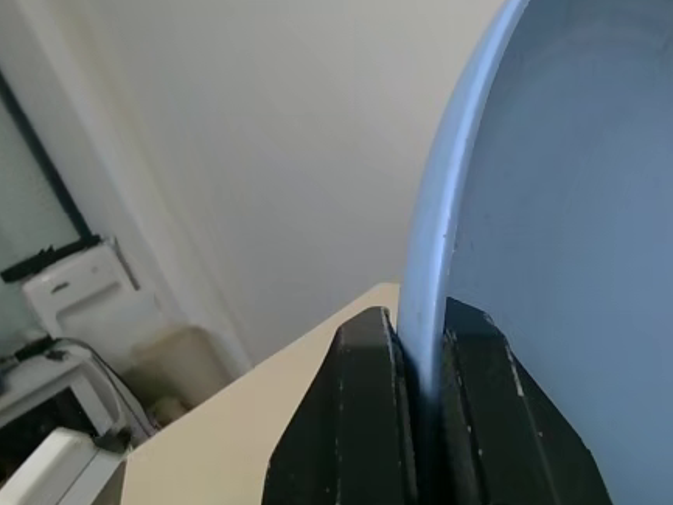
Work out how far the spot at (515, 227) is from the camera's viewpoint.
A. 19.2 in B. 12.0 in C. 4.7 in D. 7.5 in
C
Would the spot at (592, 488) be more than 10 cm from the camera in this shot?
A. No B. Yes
A
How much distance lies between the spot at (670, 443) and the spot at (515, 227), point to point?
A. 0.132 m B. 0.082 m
B
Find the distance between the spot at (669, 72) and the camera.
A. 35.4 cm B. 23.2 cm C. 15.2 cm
C
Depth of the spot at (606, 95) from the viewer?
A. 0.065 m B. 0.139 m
B
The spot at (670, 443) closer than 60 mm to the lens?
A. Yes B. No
B
